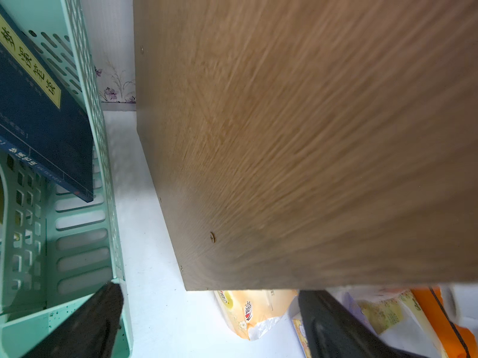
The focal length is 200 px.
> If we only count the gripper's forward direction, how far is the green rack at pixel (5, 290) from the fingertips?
44 millimetres
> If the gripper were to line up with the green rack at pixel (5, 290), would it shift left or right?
left
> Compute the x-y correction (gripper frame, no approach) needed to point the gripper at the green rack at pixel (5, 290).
left by 168 millimetres, down by 62 millimetres
